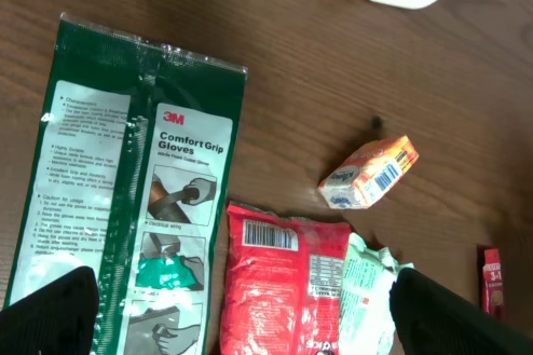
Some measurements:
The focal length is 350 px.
To reach the small orange box @ (x=374, y=167) from the image centre, should the gripper move towards or away from the image's right edge?
Answer:
Towards
A guess about which side of the red stick packet @ (x=284, y=277) the green glove pack @ (x=142, y=107) is on turned out correct. Which side was guessed, left or right?
Answer:
Left
In a horizontally flipped copy of this photo, which side of the red stick packet @ (x=284, y=277) would the green glove pack @ (x=142, y=107) be on: right or left?
Answer:
Right
Starting a slow upward pan at the bottom of the picture, which would a viewer see before the other: the red stick packet @ (x=284, y=277) or the green glove pack @ (x=142, y=107)?
Answer:
The red stick packet
